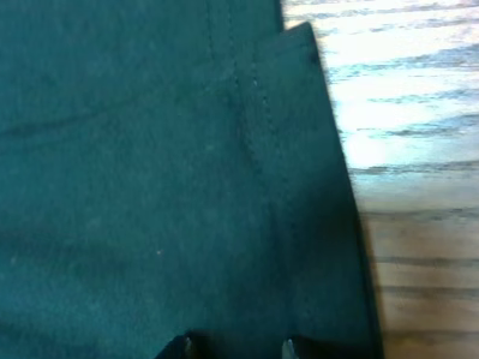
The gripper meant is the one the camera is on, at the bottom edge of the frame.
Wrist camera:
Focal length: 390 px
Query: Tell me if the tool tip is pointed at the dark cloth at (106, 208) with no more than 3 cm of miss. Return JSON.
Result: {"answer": false}
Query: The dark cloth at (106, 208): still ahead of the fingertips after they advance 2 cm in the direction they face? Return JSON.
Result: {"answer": true}
